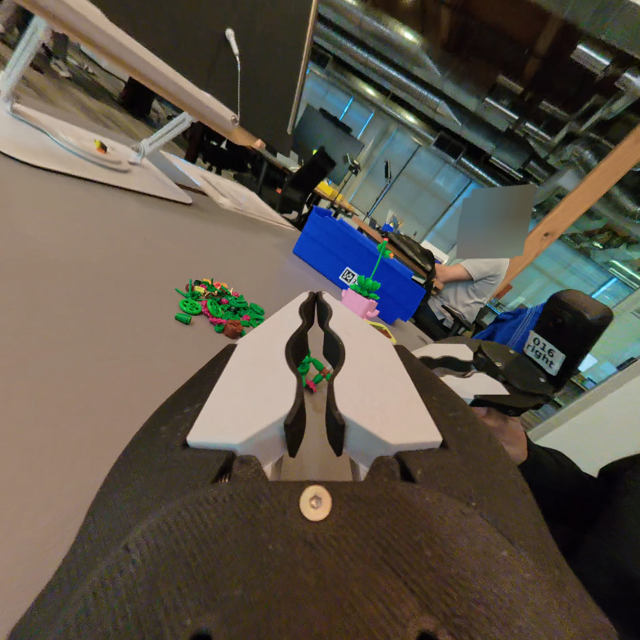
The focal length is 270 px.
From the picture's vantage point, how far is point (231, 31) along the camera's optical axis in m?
0.323

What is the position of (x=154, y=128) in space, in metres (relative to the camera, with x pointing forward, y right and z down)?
(3.846, -2.371, -2.748)

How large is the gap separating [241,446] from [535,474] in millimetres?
410

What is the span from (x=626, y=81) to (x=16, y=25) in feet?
18.031

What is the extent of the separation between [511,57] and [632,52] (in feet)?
6.735

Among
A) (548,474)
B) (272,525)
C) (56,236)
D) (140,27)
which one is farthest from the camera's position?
(548,474)

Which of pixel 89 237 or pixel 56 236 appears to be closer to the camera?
pixel 56 236

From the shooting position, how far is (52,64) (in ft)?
10.450

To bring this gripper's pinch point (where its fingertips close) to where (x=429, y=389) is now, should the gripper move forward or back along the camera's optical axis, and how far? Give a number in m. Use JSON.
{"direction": "back", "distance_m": 0.074}

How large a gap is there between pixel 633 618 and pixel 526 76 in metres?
5.052

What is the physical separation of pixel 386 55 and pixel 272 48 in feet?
17.948

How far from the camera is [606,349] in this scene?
3.945 metres

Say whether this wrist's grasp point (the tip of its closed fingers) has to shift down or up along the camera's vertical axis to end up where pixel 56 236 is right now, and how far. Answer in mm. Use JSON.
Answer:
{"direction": "up", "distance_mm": 51}

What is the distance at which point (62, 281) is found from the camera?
181 millimetres

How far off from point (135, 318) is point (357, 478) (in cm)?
19.8

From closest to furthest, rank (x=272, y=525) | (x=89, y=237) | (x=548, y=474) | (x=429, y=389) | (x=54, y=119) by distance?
(x=272, y=525)
(x=429, y=389)
(x=89, y=237)
(x=548, y=474)
(x=54, y=119)

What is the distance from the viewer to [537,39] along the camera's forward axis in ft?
9.433

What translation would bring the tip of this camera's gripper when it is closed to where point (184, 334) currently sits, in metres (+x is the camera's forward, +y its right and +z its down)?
(0.057, -0.106, 0.026)

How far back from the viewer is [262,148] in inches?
104.91

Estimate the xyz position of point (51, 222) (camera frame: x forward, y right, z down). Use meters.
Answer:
(0.218, -0.218, -0.080)

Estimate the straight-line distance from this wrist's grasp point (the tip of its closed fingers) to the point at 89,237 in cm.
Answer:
22.0

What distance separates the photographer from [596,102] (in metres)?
2.871

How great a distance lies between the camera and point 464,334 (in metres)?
2.142

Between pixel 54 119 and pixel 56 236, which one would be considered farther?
pixel 54 119

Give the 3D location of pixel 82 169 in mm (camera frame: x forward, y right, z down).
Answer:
(305, -270, -170)

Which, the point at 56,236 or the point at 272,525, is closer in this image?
the point at 272,525

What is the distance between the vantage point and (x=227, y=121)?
1.145 feet
